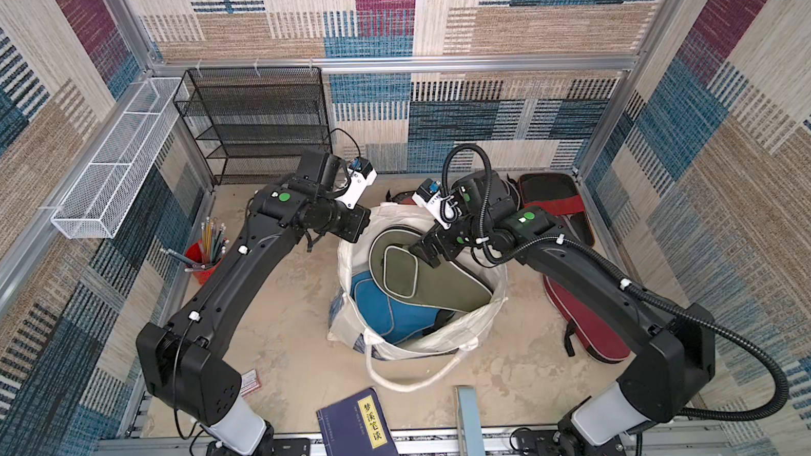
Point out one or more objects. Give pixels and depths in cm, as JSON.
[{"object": "black wire mesh shelf", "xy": [231, 107], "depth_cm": 107.5}]
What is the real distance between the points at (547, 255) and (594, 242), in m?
0.61
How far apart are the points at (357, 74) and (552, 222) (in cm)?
64.9
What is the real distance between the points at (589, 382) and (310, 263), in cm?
70.7
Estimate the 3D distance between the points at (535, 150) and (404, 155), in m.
0.41
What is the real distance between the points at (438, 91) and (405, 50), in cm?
15.3
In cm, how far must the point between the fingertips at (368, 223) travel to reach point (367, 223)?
1.2
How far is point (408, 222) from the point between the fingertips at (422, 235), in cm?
5.3
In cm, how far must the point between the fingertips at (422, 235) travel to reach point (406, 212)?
5.9
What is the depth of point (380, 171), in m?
1.26
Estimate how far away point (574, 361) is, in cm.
86.9
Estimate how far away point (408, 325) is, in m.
0.89
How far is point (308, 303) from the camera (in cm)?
95.6
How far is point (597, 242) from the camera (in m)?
1.07
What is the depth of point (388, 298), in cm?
91.5
